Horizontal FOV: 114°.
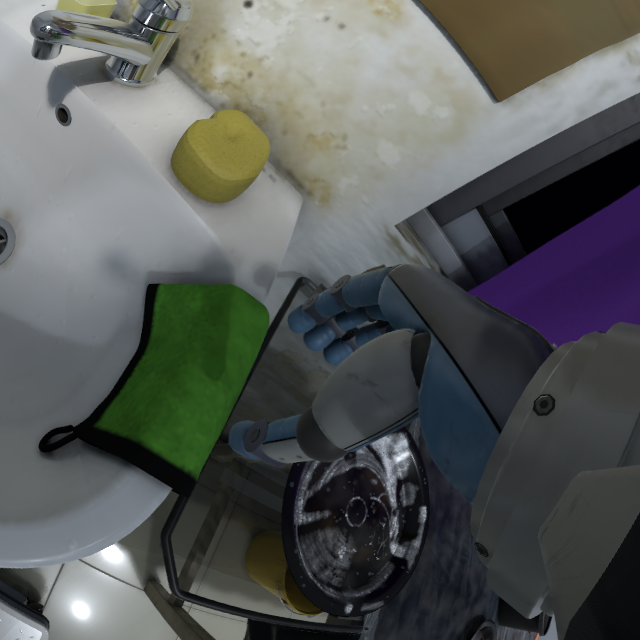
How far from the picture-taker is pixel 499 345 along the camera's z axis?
0.205ft

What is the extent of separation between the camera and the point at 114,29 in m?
0.13

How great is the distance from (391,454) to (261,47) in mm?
458

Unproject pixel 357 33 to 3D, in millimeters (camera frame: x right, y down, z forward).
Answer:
(30, -233, 188)

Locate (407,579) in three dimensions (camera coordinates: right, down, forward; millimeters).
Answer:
(102, 301, 280)

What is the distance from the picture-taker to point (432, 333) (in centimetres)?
7.8

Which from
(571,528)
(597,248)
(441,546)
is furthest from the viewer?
(441,546)

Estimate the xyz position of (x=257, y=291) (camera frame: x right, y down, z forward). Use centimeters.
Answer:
(-4.5, -2.1, 22.9)

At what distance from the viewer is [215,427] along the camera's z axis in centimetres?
16.4

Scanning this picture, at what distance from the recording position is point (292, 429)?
9.8 centimetres

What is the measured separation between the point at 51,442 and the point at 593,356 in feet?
0.85

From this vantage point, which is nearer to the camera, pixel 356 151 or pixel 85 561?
pixel 356 151

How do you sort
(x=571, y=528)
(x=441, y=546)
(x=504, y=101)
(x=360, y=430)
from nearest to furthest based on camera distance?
(x=571, y=528)
(x=360, y=430)
(x=504, y=101)
(x=441, y=546)

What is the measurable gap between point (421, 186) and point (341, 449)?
258mm

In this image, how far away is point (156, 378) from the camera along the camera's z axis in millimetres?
173

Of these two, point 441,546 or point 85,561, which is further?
point 85,561

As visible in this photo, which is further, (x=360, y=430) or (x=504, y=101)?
(x=504, y=101)

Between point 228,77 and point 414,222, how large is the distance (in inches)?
9.81

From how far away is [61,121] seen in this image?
17.6 cm

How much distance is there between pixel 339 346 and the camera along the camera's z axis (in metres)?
0.18

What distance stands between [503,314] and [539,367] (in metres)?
0.03

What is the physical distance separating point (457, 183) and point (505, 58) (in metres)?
0.12

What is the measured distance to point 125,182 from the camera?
0.21 meters
